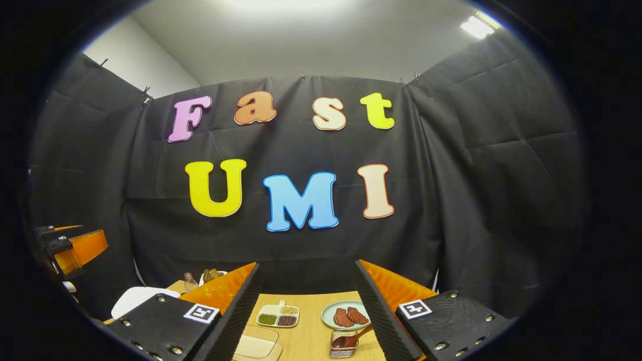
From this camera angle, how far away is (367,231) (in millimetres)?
886

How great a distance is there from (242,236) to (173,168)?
0.572 metres

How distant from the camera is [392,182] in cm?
95.5

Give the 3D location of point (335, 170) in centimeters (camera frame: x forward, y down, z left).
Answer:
(93.6, -5.8, -7.5)

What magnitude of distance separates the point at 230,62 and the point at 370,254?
9.136 feet

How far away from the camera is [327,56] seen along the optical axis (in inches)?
74.30

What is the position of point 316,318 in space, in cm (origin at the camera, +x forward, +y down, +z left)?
(52.0, 58.2, 0.3)

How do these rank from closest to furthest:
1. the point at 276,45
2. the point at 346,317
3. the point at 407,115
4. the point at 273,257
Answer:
the point at 346,317 < the point at 273,257 < the point at 407,115 < the point at 276,45

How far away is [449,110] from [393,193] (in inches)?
26.23

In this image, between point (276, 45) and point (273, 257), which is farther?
point (276, 45)

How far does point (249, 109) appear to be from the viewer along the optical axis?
36.53 inches

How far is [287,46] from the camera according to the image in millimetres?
1696

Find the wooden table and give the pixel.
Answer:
(309,357)

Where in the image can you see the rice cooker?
[137, 299]

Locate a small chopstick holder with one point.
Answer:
(343,346)

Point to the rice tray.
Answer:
(256,346)

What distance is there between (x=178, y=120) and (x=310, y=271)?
1216 mm

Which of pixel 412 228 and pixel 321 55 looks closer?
pixel 412 228

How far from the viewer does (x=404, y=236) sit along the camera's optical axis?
2.906 feet

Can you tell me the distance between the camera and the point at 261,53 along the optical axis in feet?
5.746

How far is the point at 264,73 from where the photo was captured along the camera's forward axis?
2170 millimetres
